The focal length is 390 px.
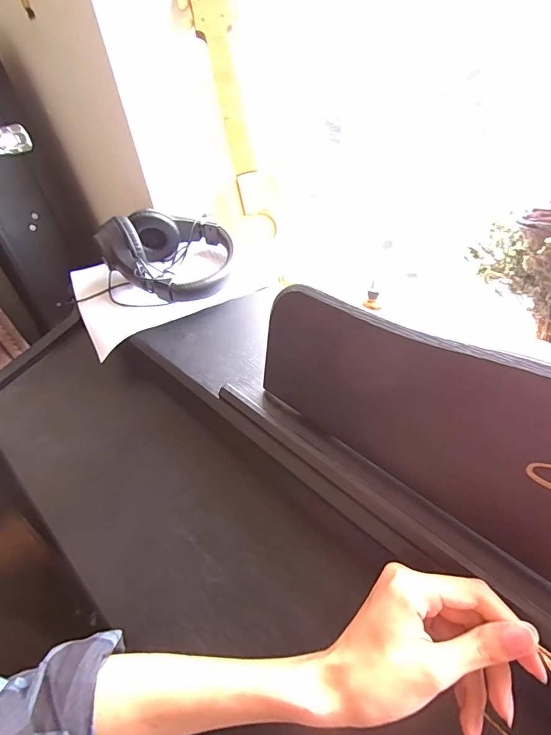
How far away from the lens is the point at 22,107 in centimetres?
76.9

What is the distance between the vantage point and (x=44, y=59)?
0.719m

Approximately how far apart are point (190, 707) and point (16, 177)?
95.0 centimetres

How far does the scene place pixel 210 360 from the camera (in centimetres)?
46.3

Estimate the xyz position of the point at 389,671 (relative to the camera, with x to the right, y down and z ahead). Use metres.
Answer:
(0.067, 0.179, 0.231)

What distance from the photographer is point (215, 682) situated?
274 millimetres

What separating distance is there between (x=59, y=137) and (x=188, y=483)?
792mm

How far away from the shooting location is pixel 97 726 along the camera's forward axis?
272mm

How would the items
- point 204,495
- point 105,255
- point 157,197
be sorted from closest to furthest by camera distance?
point 204,495
point 105,255
point 157,197

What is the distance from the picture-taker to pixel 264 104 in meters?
0.619

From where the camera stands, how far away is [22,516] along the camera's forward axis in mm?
825

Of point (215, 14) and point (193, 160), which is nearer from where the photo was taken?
point (215, 14)

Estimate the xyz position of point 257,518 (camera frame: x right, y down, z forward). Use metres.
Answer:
(-0.018, 0.153, 0.396)

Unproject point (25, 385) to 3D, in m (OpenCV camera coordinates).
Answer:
(-0.353, 0.026, 0.554)

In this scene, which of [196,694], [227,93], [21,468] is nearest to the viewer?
[196,694]

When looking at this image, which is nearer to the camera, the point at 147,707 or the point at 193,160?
the point at 147,707

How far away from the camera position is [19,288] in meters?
0.915

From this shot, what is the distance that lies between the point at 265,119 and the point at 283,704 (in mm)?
714

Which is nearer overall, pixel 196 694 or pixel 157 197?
pixel 196 694

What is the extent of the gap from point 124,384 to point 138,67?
1.595 ft

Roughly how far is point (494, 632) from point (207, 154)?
2.580 ft

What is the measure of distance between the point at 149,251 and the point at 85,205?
1.401ft

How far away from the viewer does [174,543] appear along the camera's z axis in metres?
0.396
